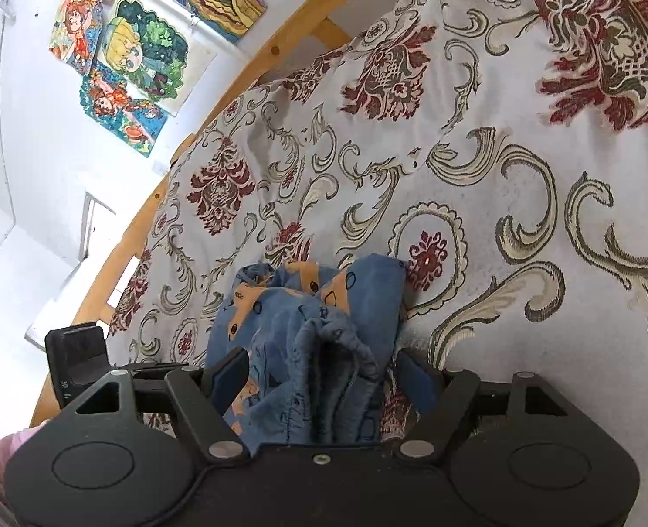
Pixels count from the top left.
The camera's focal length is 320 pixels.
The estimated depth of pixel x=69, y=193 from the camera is 124cm.
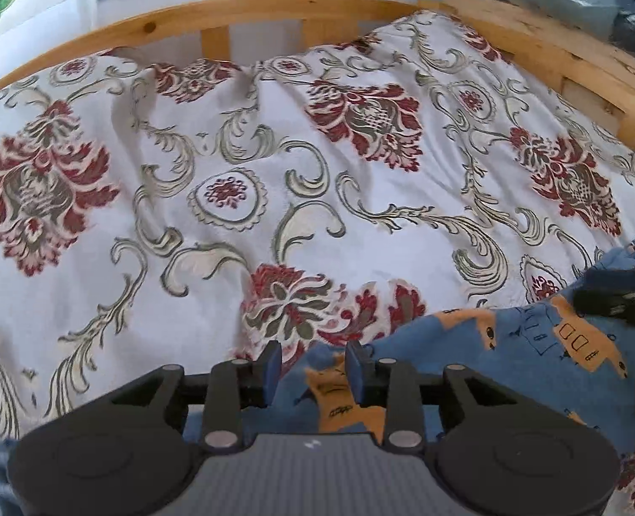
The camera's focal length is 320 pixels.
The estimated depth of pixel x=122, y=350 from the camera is 17cm.
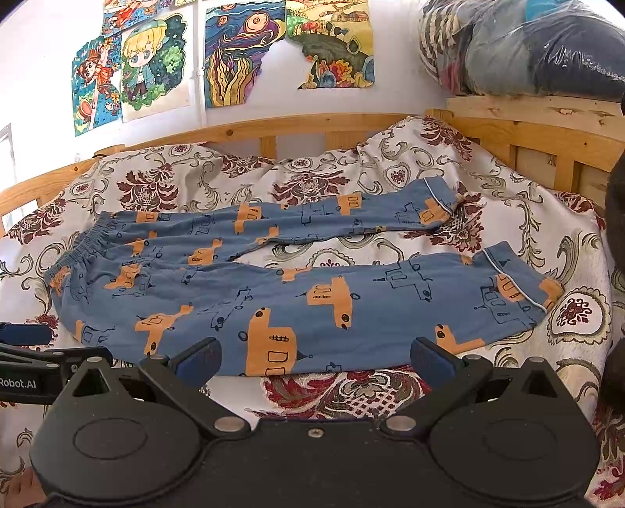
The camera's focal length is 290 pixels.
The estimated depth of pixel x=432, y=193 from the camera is 46cm.
